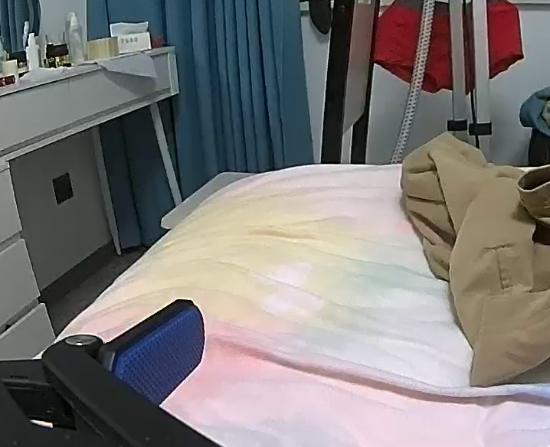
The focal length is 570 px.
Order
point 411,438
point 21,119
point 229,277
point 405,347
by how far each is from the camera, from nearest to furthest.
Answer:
point 411,438, point 405,347, point 229,277, point 21,119

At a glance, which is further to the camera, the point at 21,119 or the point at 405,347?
the point at 21,119

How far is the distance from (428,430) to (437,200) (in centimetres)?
30.3

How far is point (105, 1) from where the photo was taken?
241.5 centimetres

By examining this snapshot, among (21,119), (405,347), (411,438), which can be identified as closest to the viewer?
(411,438)

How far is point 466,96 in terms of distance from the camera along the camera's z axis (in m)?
1.408

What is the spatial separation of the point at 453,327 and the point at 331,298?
109mm

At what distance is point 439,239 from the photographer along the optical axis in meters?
0.547

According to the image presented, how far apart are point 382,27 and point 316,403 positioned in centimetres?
140.5

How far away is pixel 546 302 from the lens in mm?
345

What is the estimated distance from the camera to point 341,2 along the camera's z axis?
1189mm

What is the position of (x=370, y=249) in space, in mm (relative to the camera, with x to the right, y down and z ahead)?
(94, 27, 561)

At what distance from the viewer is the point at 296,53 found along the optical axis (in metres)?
2.214

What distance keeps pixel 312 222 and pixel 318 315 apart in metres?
0.182

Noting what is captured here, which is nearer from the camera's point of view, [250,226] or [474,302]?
[474,302]

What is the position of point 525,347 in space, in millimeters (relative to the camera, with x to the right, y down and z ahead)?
(161, 86, 343)

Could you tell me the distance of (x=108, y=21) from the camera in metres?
2.452

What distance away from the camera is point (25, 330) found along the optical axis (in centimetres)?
129.3

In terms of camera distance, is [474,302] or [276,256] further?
[276,256]

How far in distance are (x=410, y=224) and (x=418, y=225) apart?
0.77 inches

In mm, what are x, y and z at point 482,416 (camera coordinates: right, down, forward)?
(127, 126, 331)

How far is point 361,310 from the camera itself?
0.464 m

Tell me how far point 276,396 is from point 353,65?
3.454ft
